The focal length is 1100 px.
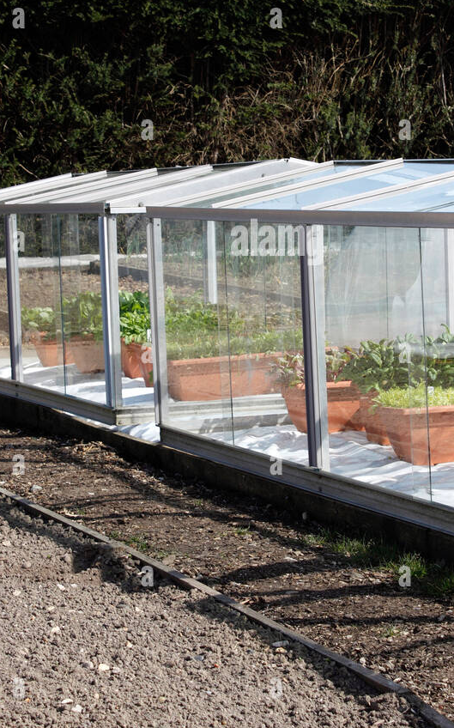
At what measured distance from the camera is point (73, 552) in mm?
6252

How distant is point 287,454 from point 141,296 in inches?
109

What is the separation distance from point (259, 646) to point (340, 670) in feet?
1.38

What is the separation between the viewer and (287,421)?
7.36 m

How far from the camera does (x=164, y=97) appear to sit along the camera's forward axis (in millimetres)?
15777

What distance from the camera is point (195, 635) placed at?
194 inches

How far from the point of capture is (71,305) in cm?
955

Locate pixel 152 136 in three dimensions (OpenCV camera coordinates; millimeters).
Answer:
(-1071, -3254, 15617)

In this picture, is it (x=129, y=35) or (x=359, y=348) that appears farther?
(x=129, y=35)

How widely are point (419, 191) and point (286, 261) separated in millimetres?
997

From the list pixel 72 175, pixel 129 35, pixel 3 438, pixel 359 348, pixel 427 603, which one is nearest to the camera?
pixel 427 603

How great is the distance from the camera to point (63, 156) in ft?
51.0

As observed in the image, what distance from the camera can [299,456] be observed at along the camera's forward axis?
23.1 feet

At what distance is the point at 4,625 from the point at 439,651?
196cm

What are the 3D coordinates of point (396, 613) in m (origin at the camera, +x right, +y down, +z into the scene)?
(0.77, 1.13, 5.09)

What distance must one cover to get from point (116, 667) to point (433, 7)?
14860 millimetres

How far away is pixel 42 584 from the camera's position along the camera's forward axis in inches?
225

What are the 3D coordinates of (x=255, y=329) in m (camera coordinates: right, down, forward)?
(0.19, -0.23, 7.42)

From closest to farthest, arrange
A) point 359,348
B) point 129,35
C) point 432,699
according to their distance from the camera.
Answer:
1. point 432,699
2. point 359,348
3. point 129,35

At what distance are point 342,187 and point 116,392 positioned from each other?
271cm

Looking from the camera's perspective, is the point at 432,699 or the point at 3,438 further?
the point at 3,438

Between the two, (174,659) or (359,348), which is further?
(359,348)

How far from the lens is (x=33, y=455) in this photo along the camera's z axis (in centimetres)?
887
